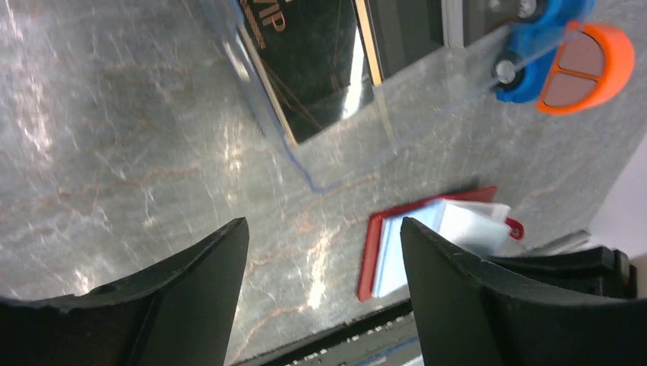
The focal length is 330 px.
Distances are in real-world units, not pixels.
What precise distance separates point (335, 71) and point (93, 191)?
0.15 meters

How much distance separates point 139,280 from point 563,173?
51.9 centimetres

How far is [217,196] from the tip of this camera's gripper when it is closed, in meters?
0.08

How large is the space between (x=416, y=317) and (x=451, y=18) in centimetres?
19.9

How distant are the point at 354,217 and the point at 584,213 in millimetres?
536

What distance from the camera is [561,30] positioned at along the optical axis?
230 millimetres

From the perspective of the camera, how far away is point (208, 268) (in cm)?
9.9

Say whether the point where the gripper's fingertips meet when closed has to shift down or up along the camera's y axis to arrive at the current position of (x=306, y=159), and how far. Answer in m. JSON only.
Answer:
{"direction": "up", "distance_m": 0.035}

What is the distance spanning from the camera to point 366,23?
0.20 meters

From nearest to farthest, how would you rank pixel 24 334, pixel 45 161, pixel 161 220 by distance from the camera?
1. pixel 24 334
2. pixel 45 161
3. pixel 161 220

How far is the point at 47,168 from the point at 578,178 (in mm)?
604

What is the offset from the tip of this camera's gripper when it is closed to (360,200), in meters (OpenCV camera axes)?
(0.027, -0.006, 0.117)

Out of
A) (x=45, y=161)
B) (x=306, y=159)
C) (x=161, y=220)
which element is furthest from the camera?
(x=306, y=159)

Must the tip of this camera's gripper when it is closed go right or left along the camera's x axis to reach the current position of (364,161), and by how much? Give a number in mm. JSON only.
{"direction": "right", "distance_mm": 28}

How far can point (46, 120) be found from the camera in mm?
141

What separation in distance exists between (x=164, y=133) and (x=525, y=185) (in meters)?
0.40

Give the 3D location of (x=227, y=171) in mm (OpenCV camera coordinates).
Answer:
(-60, -8, 196)

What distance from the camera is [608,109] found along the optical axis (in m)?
0.42

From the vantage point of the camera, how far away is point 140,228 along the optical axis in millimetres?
186

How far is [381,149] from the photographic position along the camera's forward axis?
0.25 m

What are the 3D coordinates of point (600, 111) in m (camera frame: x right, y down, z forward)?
(0.345, -0.093, 0.415)

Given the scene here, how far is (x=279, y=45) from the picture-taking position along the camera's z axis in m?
0.18

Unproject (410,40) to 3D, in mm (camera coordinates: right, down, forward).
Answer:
(53, -95, 217)

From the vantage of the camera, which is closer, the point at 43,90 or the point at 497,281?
the point at 497,281

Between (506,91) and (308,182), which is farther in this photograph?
(506,91)

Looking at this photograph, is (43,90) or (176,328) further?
(43,90)

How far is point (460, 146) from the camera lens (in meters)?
0.30
